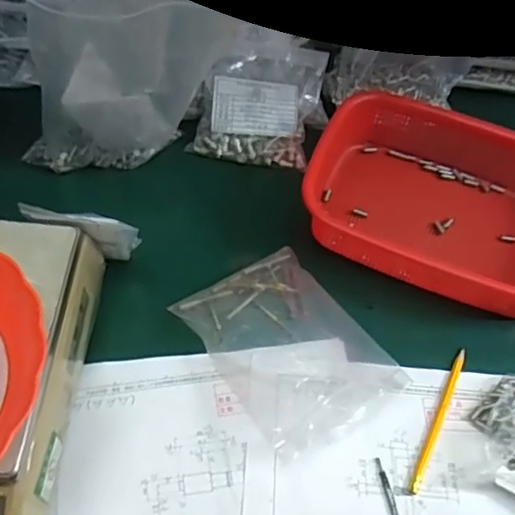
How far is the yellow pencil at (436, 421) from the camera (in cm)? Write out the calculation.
Opposite edges: (463, 349), (411, 494)
Actual size parallel to the image plane ≈ 14.3 cm
Size in the image = √((463 - 411)² + (494 - 349)²) = 154 px
Focal length ≈ 580 px
Depth = focal length · actual size / size in the image = 580 · 14.3 / 154 = 53.9 cm
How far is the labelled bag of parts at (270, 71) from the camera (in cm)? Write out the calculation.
Opposite edges: (272, 43), (247, 164)
Actual size parallel to the image plane ≈ 15.0 cm
Size in the image = √((272 - 247)² + (164 - 43)²) = 124 px
Depth = focal length · actual size / size in the image = 580 · 15.0 / 124 = 70.2 cm
